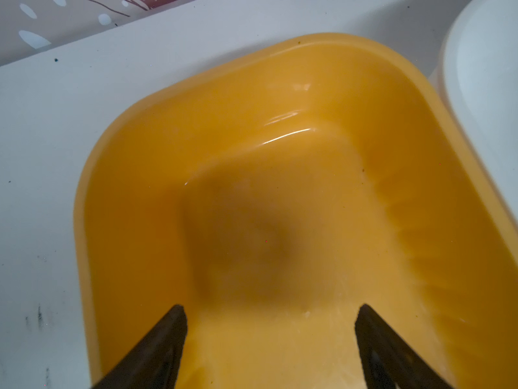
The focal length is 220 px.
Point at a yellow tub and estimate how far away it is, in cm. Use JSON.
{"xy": [285, 192], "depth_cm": 15.1}
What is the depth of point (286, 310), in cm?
13.8
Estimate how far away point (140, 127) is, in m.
0.108
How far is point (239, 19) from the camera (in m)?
0.190
